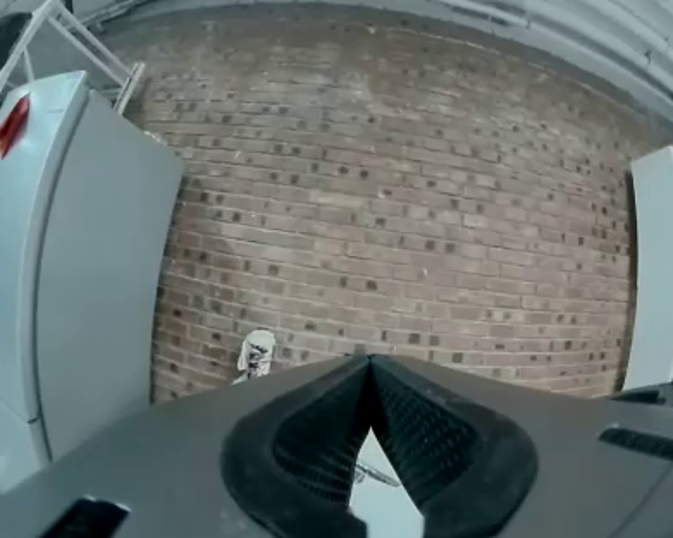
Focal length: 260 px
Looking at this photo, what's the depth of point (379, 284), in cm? 90.8 cm
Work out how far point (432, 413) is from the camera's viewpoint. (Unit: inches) 2.9 in
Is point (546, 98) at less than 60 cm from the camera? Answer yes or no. No
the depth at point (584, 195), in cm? 85.2 cm
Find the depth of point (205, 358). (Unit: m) 0.943 m
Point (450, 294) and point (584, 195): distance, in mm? 832 mm
